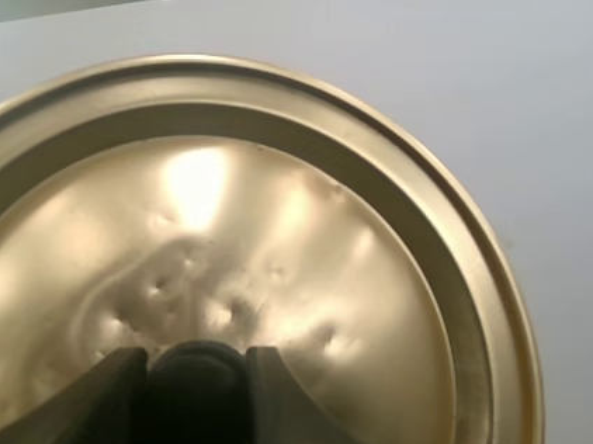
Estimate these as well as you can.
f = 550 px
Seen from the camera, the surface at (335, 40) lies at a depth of 45.4 centimetres.
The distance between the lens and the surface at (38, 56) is 40.7 centimetres.
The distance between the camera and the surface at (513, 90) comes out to 47.5 centimetres.
